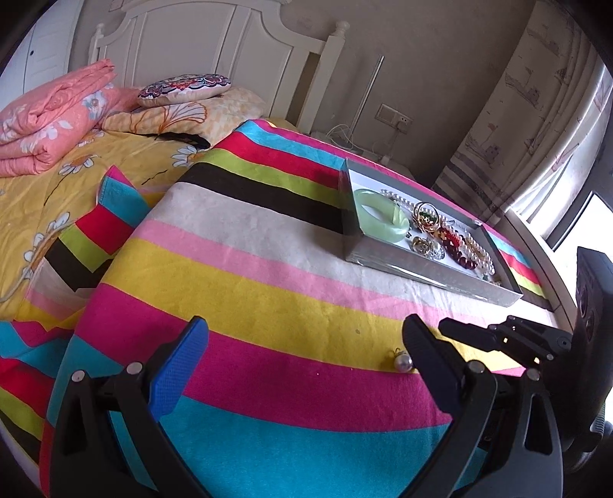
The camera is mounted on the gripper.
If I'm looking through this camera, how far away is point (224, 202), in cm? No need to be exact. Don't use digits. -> Twenty-one centimetres.
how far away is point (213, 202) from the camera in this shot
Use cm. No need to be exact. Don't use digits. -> Twenty centimetres.
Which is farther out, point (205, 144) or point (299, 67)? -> Point (299, 67).
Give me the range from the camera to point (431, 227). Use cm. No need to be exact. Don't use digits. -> Twenty-nine centimetres.
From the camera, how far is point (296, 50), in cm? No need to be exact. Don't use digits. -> Seventy-three centimetres.
